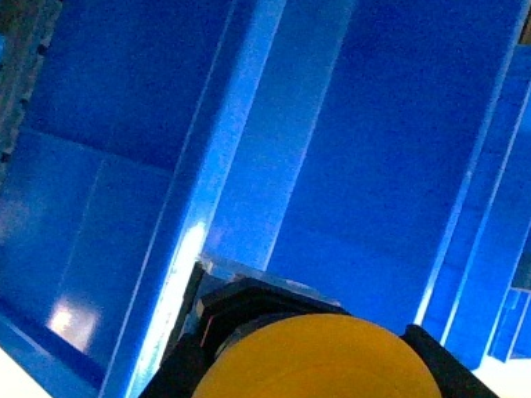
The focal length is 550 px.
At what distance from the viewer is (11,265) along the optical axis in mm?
321

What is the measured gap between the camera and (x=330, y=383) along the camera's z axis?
73 millimetres

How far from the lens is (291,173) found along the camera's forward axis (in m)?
0.56

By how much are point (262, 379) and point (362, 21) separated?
541 mm

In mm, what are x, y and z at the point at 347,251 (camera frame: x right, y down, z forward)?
(75, 49, 510)

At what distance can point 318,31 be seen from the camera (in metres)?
0.55

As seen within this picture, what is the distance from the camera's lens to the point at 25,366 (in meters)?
0.27

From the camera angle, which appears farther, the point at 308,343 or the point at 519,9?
the point at 519,9

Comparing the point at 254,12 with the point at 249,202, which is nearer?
the point at 254,12

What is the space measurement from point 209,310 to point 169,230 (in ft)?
0.38

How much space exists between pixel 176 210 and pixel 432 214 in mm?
316

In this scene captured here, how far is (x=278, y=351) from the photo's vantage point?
7.5cm

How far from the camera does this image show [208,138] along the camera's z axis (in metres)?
0.21

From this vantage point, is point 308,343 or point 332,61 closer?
point 308,343

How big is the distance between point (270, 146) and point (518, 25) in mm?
233

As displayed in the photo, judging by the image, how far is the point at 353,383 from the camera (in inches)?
2.90

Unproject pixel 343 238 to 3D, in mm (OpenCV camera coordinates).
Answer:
(72, 37, 515)

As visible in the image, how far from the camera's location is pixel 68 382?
9.45 inches

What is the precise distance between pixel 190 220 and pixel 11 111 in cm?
20.9

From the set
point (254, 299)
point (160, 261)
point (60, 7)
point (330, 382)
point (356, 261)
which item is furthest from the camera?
point (356, 261)

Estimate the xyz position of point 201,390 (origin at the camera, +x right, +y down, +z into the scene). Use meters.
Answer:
(-0.009, 0.026, 0.075)

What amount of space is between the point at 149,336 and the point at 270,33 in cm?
12.9

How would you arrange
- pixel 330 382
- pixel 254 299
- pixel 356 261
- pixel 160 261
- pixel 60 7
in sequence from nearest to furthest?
pixel 330 382 < pixel 254 299 < pixel 160 261 < pixel 60 7 < pixel 356 261
